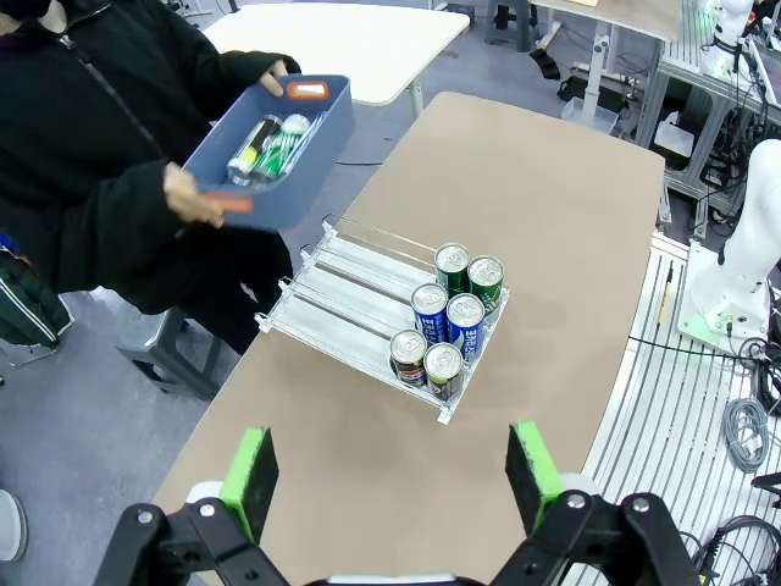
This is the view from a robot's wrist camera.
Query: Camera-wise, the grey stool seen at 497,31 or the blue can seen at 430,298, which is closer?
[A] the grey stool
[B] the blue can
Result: [B] the blue can
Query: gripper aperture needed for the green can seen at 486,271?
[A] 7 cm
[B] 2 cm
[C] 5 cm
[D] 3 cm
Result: [C] 5 cm
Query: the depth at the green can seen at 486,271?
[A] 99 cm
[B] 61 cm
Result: [B] 61 cm
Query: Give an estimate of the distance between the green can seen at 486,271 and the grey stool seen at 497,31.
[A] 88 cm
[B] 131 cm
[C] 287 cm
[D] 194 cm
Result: [C] 287 cm
